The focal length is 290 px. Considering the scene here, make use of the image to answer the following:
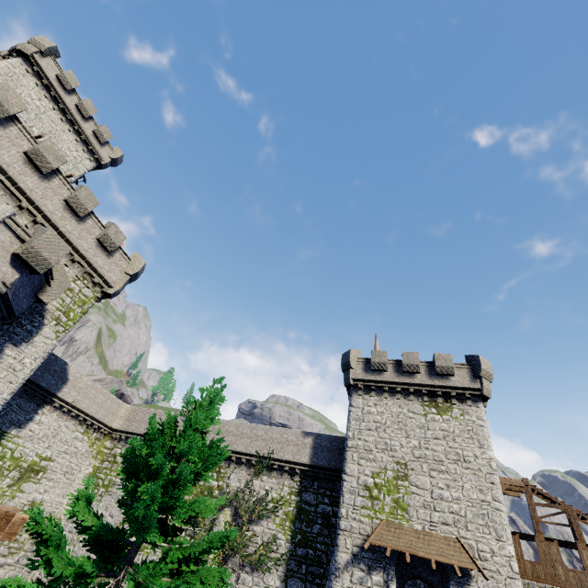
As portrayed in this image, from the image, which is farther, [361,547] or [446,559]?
[361,547]

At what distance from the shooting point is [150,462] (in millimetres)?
6328

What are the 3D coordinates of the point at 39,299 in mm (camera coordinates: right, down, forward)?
(-14065, 279, 16219)

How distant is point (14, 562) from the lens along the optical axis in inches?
898

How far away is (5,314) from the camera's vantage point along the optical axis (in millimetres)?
14656

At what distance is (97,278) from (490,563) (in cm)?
3010

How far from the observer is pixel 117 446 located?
3022cm

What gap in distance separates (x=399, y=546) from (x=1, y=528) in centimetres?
1980

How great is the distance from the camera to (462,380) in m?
23.0

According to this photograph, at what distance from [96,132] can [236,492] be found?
127 ft

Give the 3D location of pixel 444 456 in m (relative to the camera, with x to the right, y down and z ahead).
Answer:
(10.33, 11.15, 20.22)

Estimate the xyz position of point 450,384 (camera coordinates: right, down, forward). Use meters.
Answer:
(12.25, 7.08, 23.00)

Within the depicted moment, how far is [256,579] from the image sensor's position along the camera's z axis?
20391 millimetres

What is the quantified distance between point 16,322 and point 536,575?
33.6 m

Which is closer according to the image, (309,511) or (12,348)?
(12,348)

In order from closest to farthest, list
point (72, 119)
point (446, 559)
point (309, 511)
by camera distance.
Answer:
1. point (446, 559)
2. point (309, 511)
3. point (72, 119)

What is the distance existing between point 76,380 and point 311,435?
2243cm

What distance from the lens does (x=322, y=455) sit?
24.4 metres

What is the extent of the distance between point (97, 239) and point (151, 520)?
20.5 m

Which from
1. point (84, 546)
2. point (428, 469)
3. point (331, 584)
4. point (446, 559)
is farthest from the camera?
point (428, 469)

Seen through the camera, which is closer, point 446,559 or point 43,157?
point 446,559

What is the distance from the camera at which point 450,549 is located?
1669cm

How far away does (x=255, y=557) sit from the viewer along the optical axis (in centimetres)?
2092
